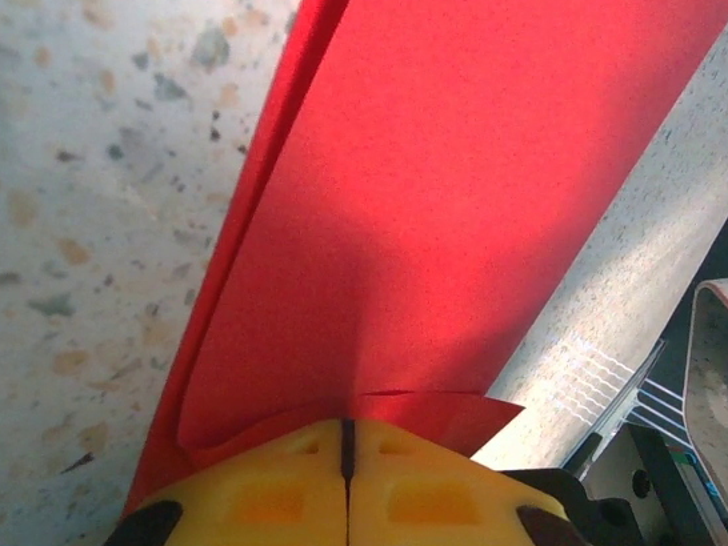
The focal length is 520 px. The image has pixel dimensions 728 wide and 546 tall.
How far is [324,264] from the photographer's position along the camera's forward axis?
0.070 metres

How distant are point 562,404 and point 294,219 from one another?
264 mm

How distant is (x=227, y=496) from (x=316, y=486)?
11mm

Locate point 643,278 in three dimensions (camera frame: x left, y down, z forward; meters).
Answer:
(-0.152, 0.003, 0.288)

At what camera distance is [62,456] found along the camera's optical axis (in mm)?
52

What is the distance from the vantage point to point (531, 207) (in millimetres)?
108

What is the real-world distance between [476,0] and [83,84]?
0.049m

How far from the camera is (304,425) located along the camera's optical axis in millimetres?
85

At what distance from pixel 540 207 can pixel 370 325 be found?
50 millimetres

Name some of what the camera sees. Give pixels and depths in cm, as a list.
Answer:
- folded red sheet (447, 177): 8.0 cm

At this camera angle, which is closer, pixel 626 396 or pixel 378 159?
pixel 378 159

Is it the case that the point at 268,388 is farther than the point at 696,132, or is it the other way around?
the point at 696,132

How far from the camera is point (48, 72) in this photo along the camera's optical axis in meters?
0.035

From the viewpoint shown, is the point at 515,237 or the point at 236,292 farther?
the point at 515,237

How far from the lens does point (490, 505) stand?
6.3 centimetres

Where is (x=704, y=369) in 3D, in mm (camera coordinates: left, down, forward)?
(-63, 18, 99)

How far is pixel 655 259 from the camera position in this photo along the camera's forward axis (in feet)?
0.941

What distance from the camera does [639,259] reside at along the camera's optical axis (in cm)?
24.8
